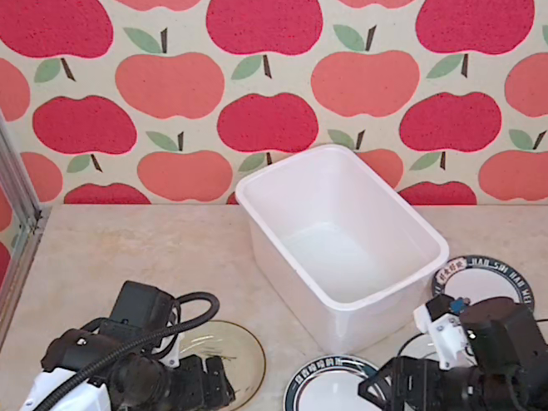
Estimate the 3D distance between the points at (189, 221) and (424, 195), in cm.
48.3
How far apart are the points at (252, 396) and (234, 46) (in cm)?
57.3
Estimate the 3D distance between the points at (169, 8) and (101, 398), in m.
0.670
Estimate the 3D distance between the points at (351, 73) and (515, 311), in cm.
60.9
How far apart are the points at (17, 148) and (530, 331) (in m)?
0.981
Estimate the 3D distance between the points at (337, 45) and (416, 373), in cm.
59.6
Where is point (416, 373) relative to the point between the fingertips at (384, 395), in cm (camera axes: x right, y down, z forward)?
2.2, -4.2, -8.3
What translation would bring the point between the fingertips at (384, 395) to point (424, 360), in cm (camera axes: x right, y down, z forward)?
2.9, -5.8, -9.4
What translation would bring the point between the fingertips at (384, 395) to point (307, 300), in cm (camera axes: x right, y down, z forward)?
-9.3, -11.2, 13.2
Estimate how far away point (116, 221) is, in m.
1.224
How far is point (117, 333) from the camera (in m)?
0.637
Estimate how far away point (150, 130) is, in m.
1.129
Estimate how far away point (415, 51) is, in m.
1.020
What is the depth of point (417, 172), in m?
1.209
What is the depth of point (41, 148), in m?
1.149
